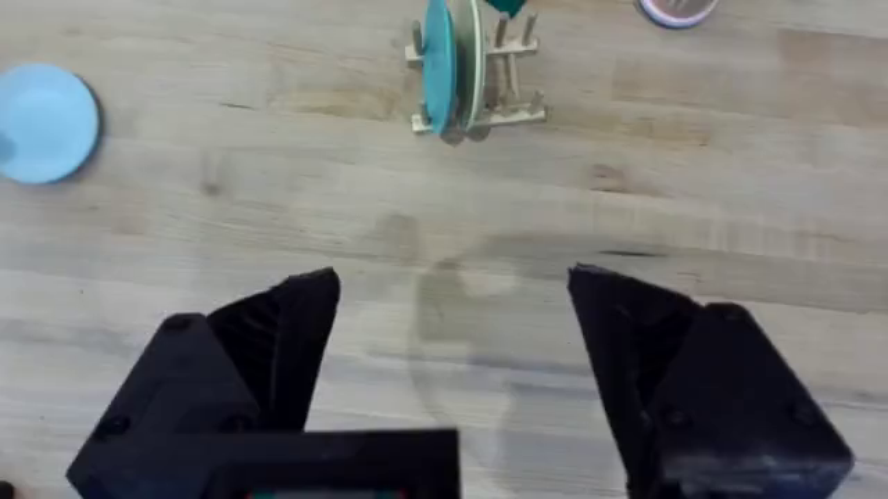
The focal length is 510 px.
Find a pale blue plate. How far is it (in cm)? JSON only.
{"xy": [45, 122], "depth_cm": 48.5}
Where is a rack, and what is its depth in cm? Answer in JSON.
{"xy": [475, 81], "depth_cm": 38.5}
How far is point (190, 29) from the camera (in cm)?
49.6
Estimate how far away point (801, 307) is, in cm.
48.7
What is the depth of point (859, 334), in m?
0.486
